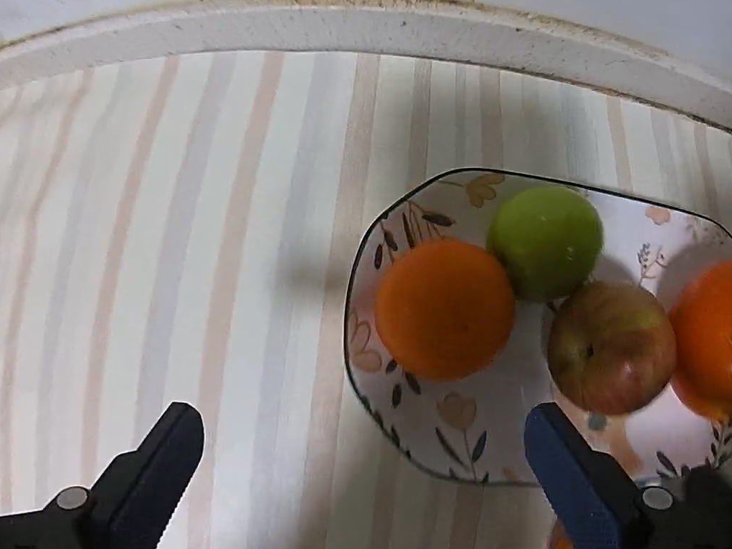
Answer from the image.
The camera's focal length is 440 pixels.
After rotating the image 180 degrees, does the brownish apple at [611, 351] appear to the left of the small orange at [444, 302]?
yes

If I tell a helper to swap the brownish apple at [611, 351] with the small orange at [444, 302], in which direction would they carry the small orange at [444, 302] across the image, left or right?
right

